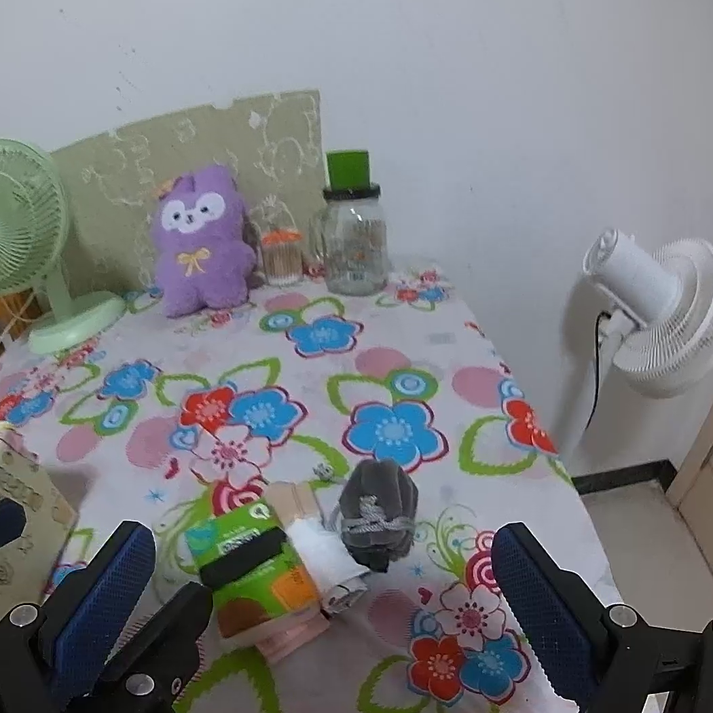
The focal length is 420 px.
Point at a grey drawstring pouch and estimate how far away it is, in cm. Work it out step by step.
Location: (378, 510)
Edge pixels: (362, 565), (394, 460)
Span in the image = sqrt((394 - 362)^2 + (565 - 460)^2) = 110 px
Real span ≈ 6.1 cm
Distance = focal length * real span / span in the image = 420 * 6.1 / 110 = 23.3 cm
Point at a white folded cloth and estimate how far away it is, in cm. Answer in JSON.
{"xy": [329, 555], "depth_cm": 21.7}
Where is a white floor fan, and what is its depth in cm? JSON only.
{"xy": [659, 310], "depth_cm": 47.5}
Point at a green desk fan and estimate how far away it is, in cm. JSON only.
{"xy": [0, 229], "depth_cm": 35.9}
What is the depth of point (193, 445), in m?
0.336
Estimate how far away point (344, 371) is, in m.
0.397
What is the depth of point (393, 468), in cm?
23.1
